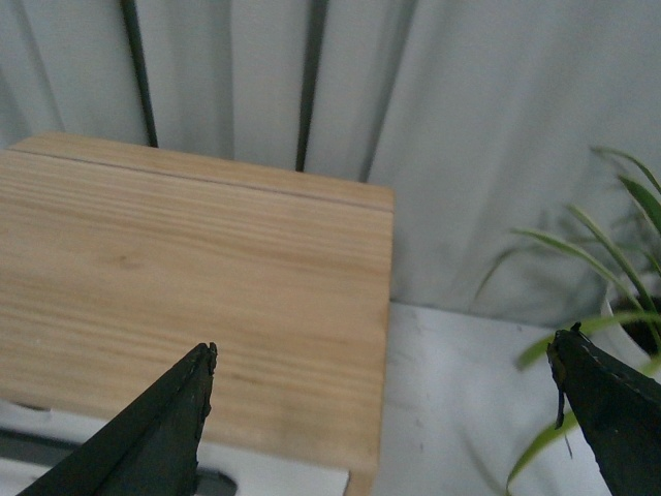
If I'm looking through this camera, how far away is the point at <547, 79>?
about 36.5 centimetres
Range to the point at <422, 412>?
about 45.1 centimetres
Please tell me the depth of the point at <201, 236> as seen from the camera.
about 30.0 centimetres
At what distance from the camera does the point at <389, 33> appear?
about 34.9 centimetres
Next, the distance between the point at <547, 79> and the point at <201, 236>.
about 32.8 centimetres
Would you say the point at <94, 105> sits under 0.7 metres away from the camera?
yes
